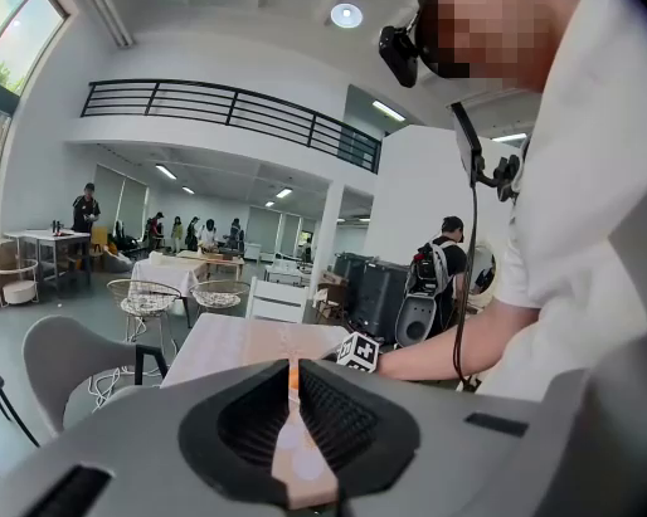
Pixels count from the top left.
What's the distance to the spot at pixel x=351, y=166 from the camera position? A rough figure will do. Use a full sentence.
The range from the camera to the spot at pixel x=351, y=166 is 3.6 meters.
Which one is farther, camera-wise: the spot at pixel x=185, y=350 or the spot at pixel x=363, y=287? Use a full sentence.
Between the spot at pixel x=185, y=350 and the spot at pixel x=363, y=287, the more distant from the lens is the spot at pixel x=363, y=287.
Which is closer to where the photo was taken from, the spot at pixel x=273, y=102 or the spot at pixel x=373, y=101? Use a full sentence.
In the depth comparison of the spot at pixel x=273, y=102 and the spot at pixel x=373, y=101, the closer one is the spot at pixel x=273, y=102.
